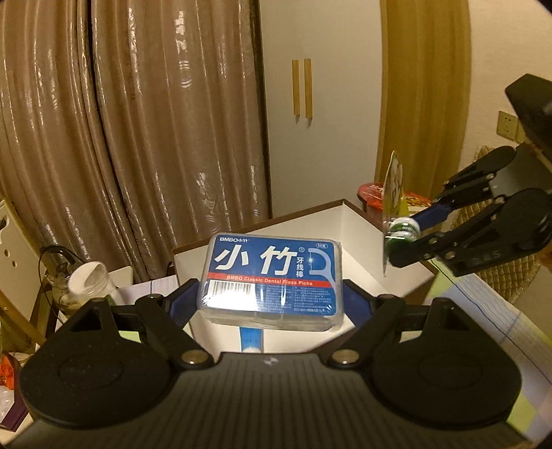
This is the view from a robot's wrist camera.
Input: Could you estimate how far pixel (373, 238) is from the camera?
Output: 43.9 centimetres
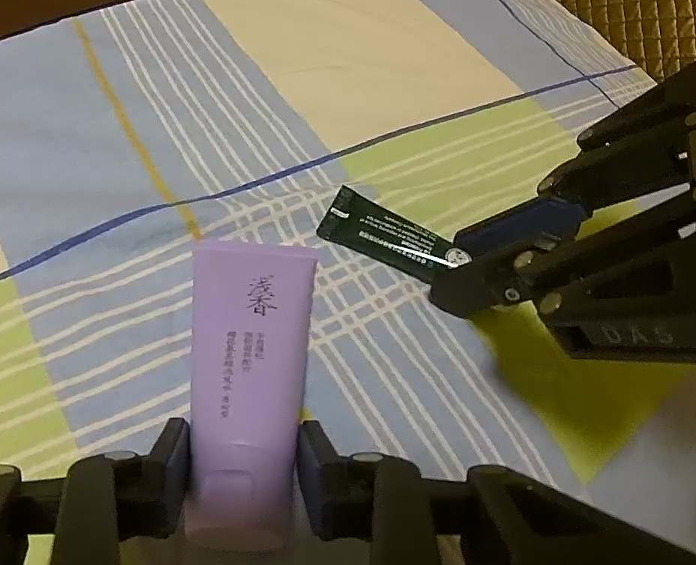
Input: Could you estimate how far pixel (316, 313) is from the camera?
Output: 19.7 centimetres
